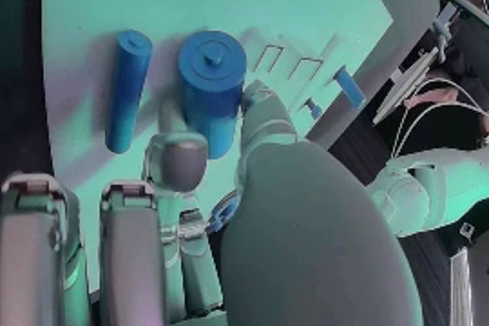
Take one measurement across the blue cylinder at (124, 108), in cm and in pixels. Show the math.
Real size: about 5.0 cm
Edge pixels: (118, 153), (136, 31)
Size in the image = sqrt((136 - 118)^2 + (153 - 31)^2) = 123 px
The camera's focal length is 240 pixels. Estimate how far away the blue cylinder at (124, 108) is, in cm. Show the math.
Depth = focal length * real size / size in the image = 240 * 5.0 / 123 = 9.8 cm
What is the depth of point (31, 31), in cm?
6.5
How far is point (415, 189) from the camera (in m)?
0.33
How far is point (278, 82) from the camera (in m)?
0.17
